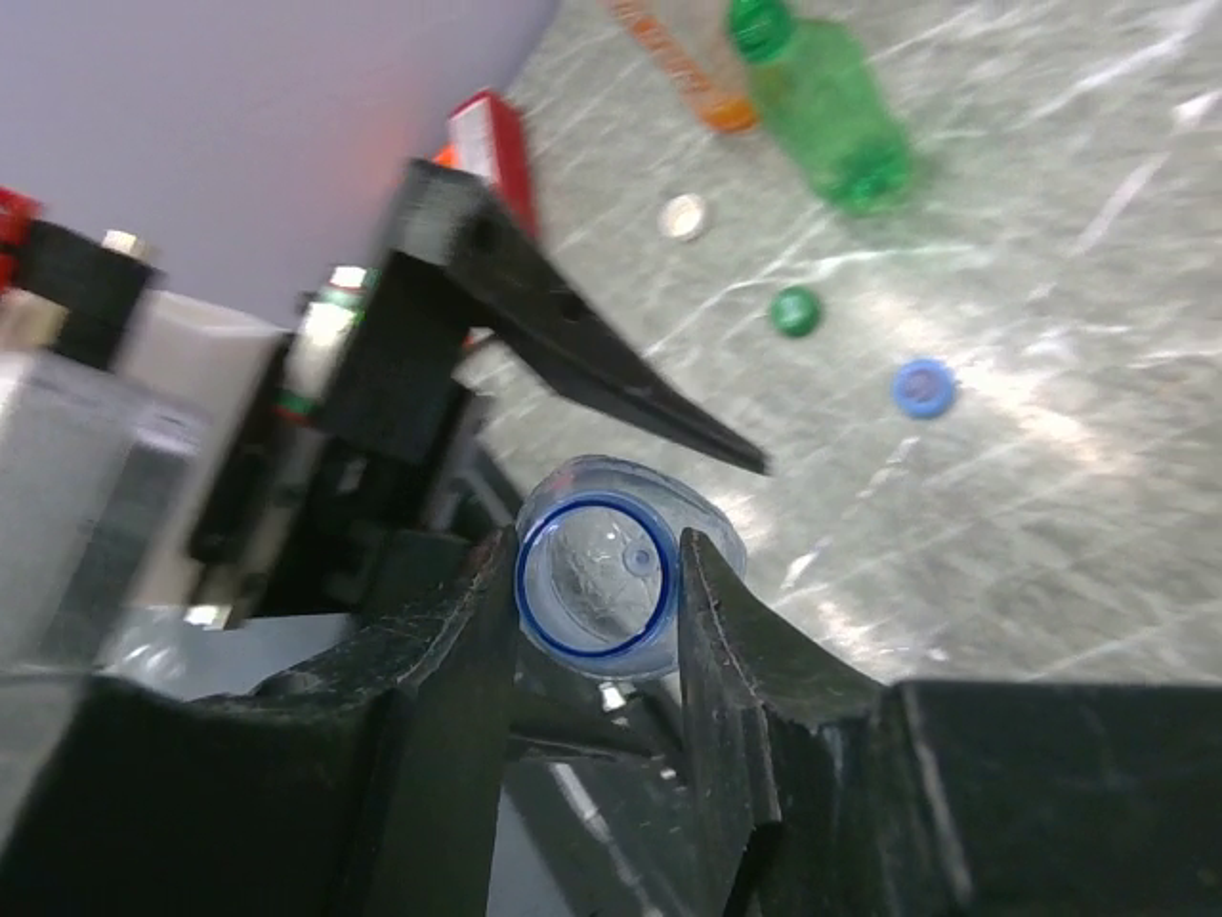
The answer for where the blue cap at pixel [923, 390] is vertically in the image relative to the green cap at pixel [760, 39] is down.
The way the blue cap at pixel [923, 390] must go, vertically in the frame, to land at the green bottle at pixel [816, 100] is up.
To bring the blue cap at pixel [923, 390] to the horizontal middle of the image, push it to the left.
